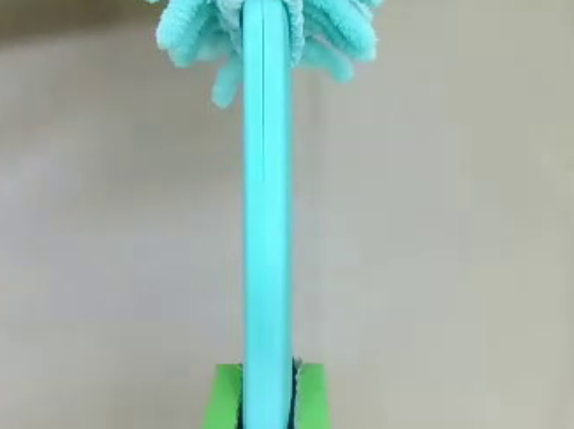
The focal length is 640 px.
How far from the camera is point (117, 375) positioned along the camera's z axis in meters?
0.386

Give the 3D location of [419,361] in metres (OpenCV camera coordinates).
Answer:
(0.093, 0.102, 0.433)

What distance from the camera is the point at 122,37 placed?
16.35 inches

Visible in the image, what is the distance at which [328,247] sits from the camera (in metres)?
0.429

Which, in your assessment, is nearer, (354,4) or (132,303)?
(354,4)

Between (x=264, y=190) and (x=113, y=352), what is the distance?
0.972 ft

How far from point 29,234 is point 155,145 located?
0.101 metres

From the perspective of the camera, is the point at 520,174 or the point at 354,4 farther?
the point at 520,174

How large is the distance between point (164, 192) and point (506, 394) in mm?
287

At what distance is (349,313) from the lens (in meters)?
0.426

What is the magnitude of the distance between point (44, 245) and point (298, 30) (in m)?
0.302

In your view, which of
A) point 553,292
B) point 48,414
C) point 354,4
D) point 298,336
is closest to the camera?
point 354,4

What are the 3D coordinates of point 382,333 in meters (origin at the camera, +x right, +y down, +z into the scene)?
(0.066, 0.081, 0.430)

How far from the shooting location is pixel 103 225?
1.301 ft

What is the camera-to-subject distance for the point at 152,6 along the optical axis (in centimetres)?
42.3

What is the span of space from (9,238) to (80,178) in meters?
0.060

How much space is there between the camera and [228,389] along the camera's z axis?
13.0cm

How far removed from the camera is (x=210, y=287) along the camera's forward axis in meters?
0.407

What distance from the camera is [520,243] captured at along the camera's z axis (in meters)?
0.464

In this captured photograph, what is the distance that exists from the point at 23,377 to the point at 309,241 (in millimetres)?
207

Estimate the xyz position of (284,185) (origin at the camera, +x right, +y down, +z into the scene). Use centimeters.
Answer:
(0.0, -0.6, 12.7)

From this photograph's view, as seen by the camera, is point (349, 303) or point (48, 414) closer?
point (48, 414)

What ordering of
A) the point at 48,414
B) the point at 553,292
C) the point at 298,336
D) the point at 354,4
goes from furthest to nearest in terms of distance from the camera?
the point at 553,292 → the point at 298,336 → the point at 48,414 → the point at 354,4
